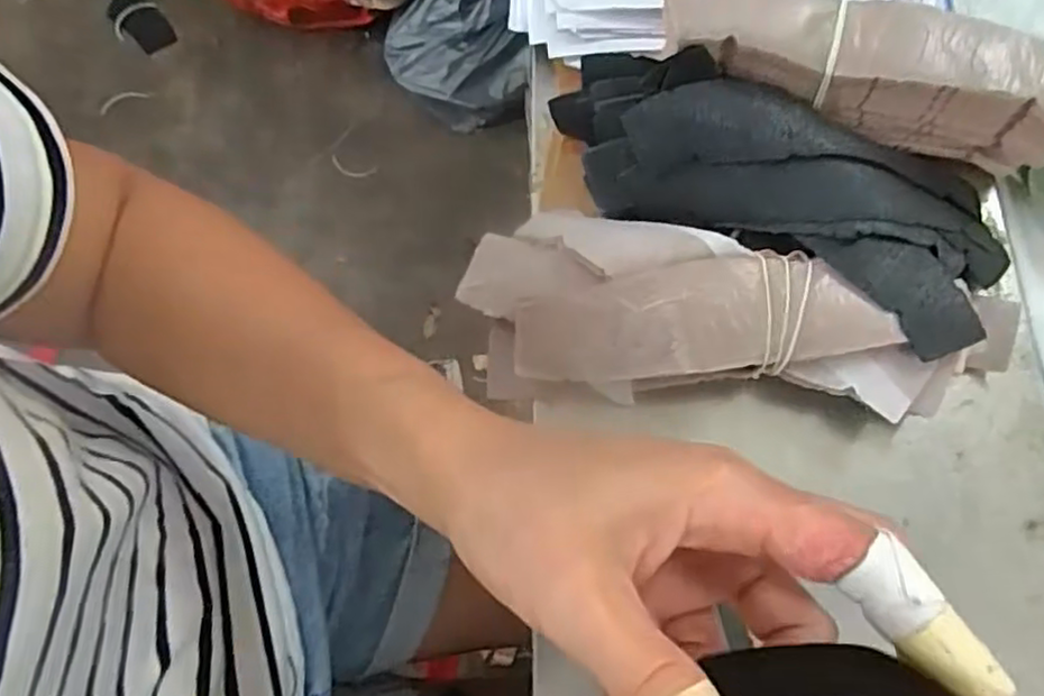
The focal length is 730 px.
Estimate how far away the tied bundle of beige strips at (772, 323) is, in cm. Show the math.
Edge pixels: (454, 295), (1016, 331)
Real span ≈ 24.6 cm
Span in pixels = sqrt((1016 - 454)^2 + (331 - 295)^2) = 563 px
Depth = focal length * real span / span in pixels = 730 * 24.6 / 563 = 31.9 cm
